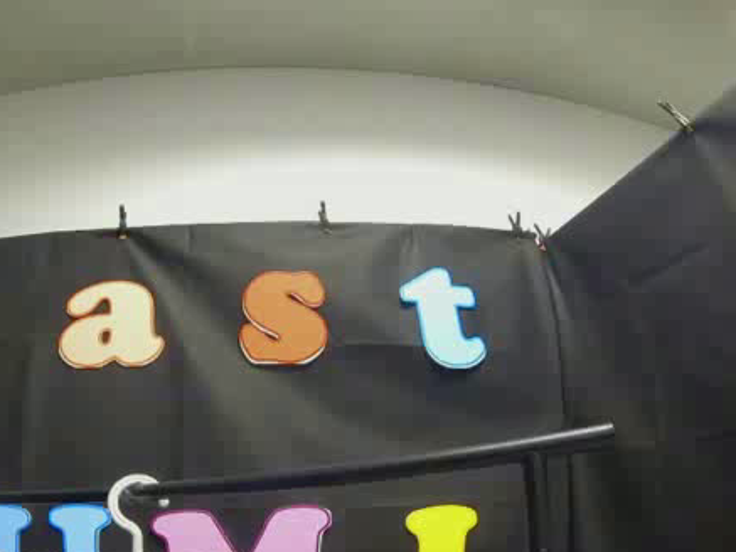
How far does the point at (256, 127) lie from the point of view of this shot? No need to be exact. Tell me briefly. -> The point at (256, 127) sits about 7 ft away.
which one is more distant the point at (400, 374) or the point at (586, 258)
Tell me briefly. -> The point at (586, 258) sits farther back.
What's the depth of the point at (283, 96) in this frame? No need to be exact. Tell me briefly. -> The camera is 7 ft from the point at (283, 96).
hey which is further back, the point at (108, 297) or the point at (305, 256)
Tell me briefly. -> The point at (305, 256), it's more distant.
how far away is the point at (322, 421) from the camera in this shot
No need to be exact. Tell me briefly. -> About 3 ft from the camera.
